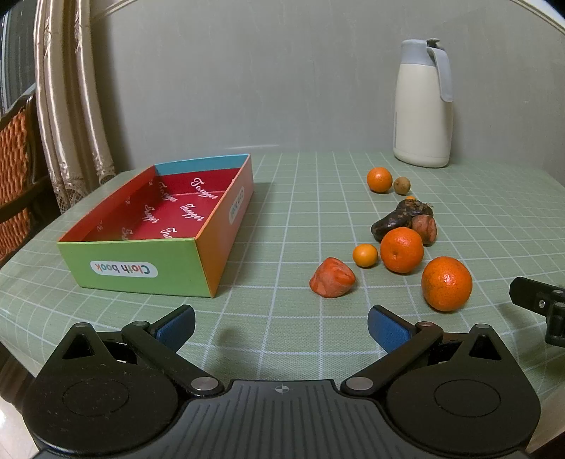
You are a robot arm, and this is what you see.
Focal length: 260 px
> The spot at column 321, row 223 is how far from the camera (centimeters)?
31.1 centimeters
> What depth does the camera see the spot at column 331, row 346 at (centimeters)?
16.7 centimeters
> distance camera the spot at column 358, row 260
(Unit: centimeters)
23.0 centimeters
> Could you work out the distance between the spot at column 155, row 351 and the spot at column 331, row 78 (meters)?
0.633 meters
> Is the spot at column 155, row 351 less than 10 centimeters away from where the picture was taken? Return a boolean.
true
